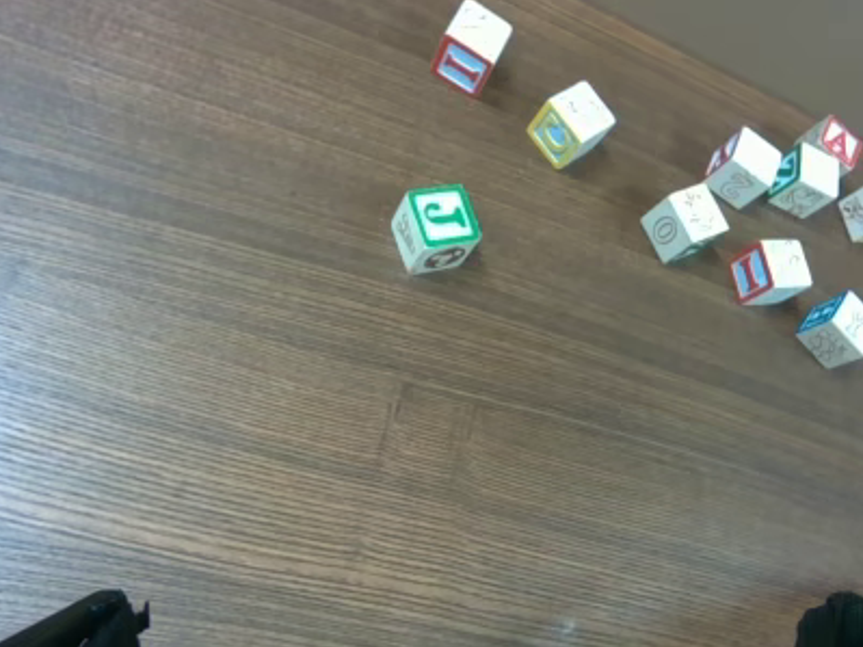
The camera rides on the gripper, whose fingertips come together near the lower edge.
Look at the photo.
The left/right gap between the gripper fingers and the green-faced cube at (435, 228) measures 2 centimetres left.
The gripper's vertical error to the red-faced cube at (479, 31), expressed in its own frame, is 8 centimetres up.
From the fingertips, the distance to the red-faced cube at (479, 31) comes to 35 centimetres.
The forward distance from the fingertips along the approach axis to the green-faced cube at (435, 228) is 25 centimetres.
